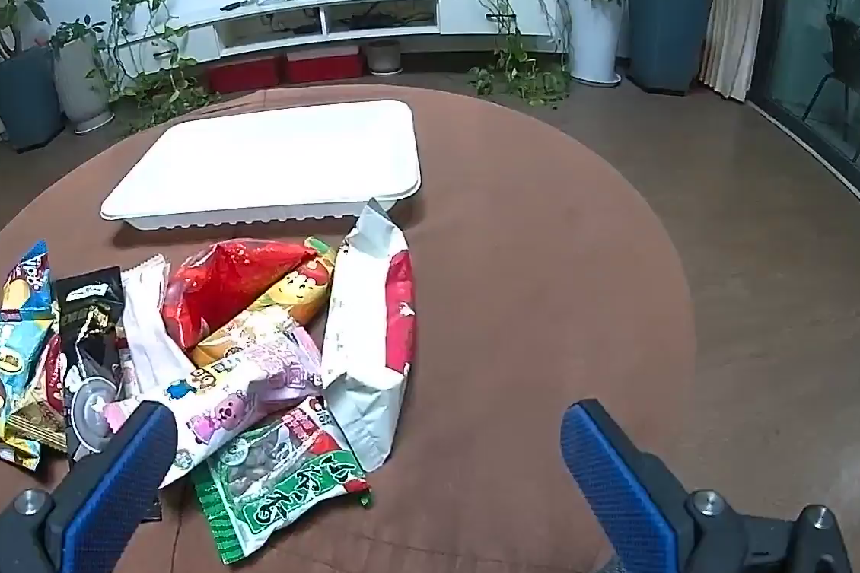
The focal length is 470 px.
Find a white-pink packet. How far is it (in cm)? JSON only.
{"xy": [372, 317], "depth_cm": 27.0}
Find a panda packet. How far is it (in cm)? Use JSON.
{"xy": [266, 375], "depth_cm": 22.4}
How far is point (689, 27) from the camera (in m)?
1.599
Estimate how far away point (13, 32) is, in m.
1.818
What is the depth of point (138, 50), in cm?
195.3
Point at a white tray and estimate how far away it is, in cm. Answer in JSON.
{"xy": [304, 162], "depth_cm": 46.3}
